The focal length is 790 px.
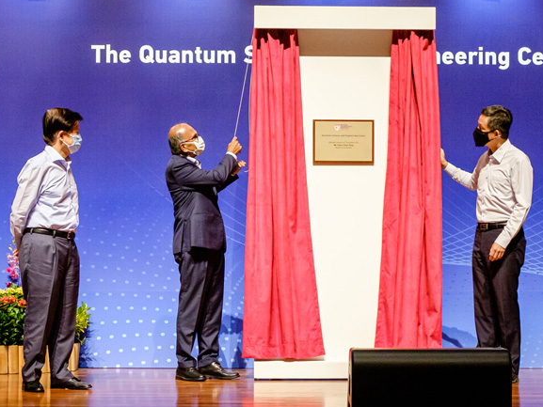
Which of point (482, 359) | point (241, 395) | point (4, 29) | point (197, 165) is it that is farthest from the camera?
point (4, 29)

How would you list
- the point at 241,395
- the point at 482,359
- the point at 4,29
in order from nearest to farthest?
1. the point at 482,359
2. the point at 241,395
3. the point at 4,29

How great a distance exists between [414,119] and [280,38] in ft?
3.45

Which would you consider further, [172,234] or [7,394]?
[172,234]

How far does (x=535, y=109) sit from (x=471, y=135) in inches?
23.0

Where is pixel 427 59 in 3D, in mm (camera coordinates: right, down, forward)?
(1038, -958, 5152)

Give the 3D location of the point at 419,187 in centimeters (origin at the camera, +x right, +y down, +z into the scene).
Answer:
(97, -10, 513)

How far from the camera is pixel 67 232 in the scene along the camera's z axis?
508 cm

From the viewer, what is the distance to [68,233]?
16.7 feet

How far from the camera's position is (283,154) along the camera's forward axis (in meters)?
5.22

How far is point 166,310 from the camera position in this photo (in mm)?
6598

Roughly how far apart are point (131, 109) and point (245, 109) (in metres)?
0.94

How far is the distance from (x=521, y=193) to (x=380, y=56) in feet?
4.36

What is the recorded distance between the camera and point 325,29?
5.15 m

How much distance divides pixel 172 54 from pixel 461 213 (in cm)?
275

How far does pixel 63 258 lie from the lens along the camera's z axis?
503 centimetres

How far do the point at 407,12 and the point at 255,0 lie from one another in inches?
71.7

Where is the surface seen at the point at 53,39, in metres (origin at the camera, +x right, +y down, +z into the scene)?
(-1.79, -1.36, 6.64)

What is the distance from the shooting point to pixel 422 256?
5.11 m

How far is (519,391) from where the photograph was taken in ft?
16.0

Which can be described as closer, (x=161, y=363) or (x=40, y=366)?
(x=40, y=366)

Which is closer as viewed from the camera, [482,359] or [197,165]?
[482,359]

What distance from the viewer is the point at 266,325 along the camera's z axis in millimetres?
5191
